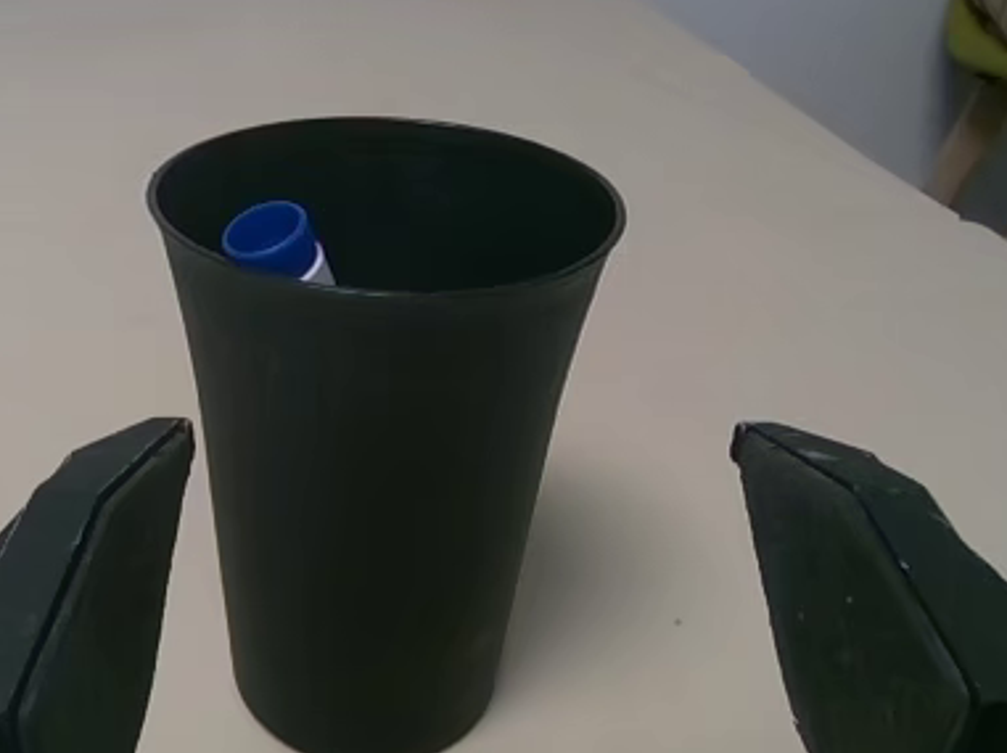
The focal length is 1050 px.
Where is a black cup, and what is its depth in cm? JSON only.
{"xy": [381, 405], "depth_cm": 16.3}
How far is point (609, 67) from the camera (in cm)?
74.3
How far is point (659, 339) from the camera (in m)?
0.388
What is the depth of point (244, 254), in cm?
15.9
